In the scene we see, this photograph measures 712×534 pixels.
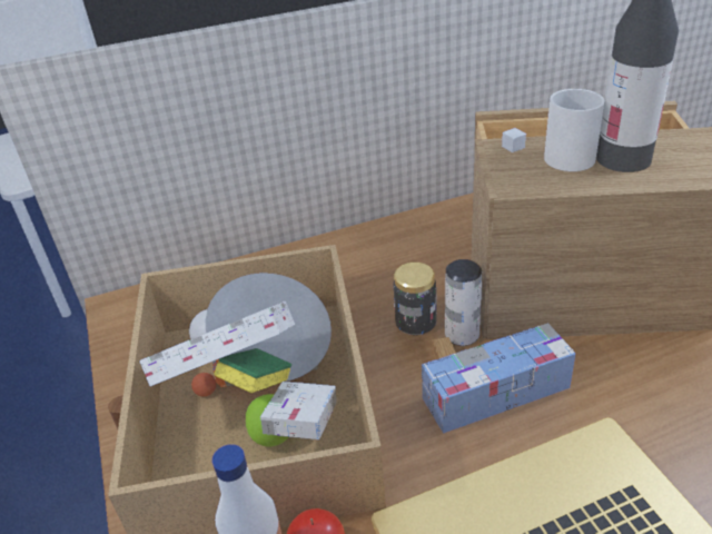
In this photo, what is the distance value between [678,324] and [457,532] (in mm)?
496

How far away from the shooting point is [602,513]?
2.665 feet

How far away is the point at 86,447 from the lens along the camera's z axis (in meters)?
1.81

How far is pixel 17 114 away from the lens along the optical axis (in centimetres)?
103.4

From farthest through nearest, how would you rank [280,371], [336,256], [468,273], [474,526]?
[336,256] > [468,273] > [280,371] > [474,526]

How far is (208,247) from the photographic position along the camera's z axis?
127.6 centimetres

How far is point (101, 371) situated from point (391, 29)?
722 millimetres

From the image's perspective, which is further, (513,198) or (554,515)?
(513,198)

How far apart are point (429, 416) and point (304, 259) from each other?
31.6 cm

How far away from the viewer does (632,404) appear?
0.95m

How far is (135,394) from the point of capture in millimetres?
901

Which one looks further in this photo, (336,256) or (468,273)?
(336,256)

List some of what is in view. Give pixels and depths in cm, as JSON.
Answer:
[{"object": "box", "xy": [217, 343], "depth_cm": 85.7}, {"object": "jar", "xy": [415, 298], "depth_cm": 104.1}, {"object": "sponge", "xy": [253, 369], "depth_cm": 86.8}]

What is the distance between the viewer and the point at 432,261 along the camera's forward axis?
124.2 cm

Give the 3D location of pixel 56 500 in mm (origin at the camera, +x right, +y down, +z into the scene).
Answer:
(-716, 558, 1689)

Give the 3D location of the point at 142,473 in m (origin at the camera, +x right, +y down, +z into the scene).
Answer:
(-0.266, 0.258, 0.879)

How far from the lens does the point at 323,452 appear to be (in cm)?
78.4

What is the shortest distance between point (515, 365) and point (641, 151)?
33.6cm
